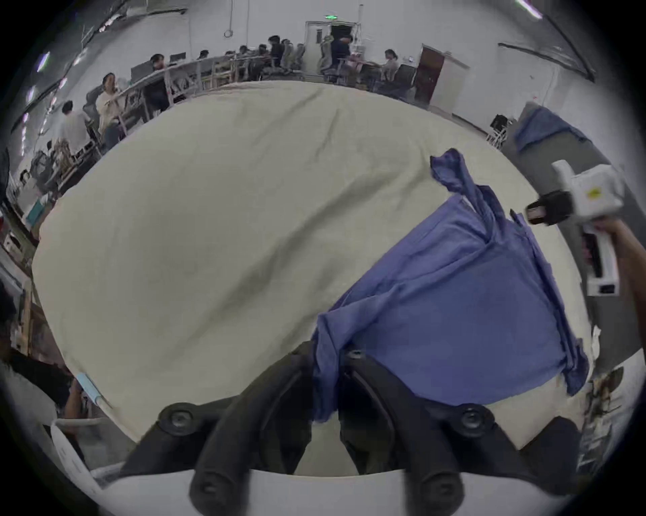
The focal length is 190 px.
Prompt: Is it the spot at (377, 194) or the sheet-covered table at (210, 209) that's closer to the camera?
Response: sheet-covered table at (210, 209)

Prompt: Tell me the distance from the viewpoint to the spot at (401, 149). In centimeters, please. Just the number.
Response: 35.7

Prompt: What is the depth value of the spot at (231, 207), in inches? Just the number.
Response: 8.5

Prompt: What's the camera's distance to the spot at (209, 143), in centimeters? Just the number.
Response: 30.2

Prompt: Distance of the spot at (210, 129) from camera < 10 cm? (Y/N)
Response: N

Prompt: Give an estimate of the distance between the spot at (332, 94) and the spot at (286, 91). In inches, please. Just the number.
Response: 7.5

